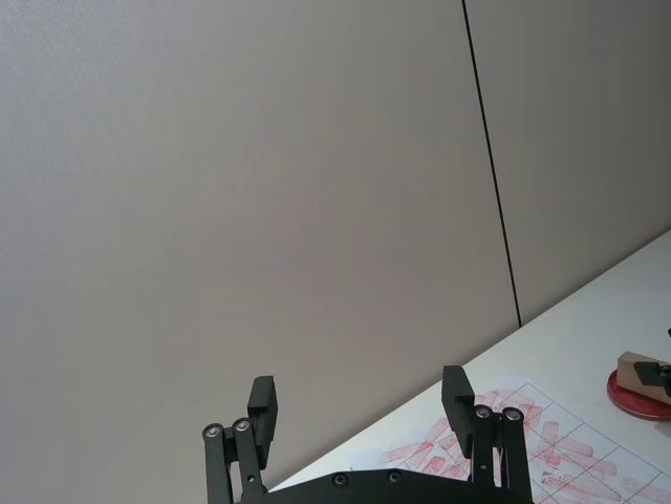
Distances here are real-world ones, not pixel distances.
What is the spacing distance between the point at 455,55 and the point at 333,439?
0.418 metres

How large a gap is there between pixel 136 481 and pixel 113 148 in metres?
0.275

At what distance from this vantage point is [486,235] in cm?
48.5

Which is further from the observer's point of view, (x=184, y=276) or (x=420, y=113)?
(x=420, y=113)

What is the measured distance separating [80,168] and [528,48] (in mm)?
472

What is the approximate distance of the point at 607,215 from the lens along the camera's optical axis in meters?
0.584

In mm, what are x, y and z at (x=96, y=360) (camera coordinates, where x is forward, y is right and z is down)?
(320, -188, 90)

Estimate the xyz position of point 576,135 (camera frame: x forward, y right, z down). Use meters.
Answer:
(0.527, 0.307, -0.141)

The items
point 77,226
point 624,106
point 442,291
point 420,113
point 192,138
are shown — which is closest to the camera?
point 77,226

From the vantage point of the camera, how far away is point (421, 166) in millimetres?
428

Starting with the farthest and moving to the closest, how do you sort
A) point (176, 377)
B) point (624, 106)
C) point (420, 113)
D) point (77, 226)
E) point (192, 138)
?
1. point (624, 106)
2. point (420, 113)
3. point (176, 377)
4. point (192, 138)
5. point (77, 226)

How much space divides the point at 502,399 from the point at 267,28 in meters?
0.409

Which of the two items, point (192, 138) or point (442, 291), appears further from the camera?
point (442, 291)

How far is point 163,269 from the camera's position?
0.332m

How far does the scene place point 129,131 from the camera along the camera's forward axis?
30.6cm

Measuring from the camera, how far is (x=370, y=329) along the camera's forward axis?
1.412 feet

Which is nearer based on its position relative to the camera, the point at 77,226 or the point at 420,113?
the point at 77,226

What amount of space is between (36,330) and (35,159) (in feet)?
0.404

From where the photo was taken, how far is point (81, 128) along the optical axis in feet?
0.961

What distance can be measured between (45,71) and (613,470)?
1.661 feet

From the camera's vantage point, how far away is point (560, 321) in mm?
515

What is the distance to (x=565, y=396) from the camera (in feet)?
1.309

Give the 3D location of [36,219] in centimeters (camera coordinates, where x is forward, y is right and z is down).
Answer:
(28.9, -21.3, -1.8)
